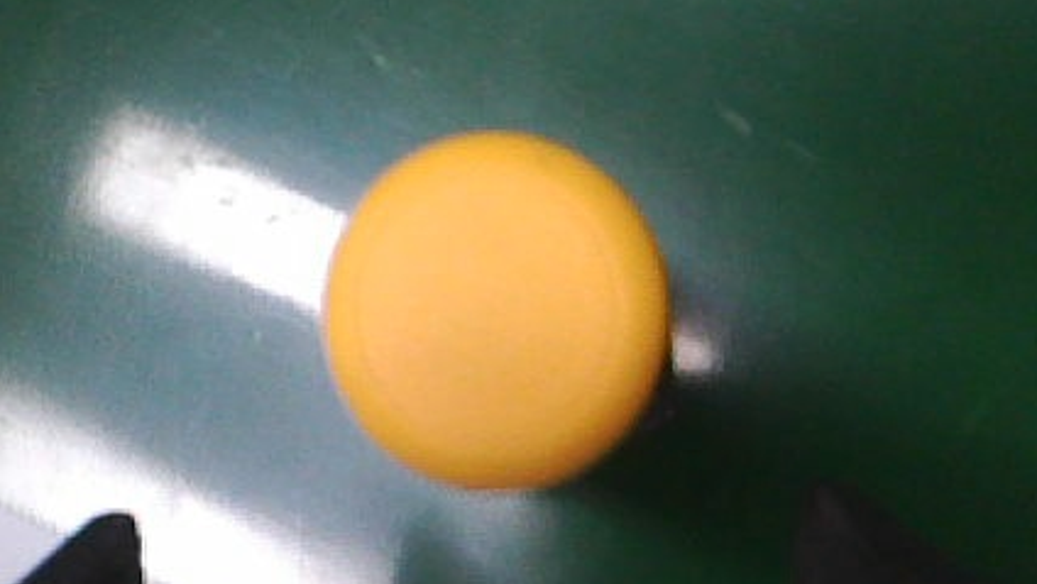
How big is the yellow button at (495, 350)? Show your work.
Actual size ≈ 3.7 cm
Opposite edges: (495, 133), (495, 487)
Size in the image = 487 - 133 = 354 px
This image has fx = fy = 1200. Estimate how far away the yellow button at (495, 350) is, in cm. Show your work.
Depth = focal length · actual size / size in the image = 1200 · 3.7 / 354 = 12.5 cm
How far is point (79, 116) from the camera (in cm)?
22.0
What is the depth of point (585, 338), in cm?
11.8
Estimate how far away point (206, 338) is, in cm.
21.1
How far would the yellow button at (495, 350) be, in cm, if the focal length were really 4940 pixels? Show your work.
Depth = focal length · actual size / size in the image = 4940 · 3.7 / 354 = 51.6 cm
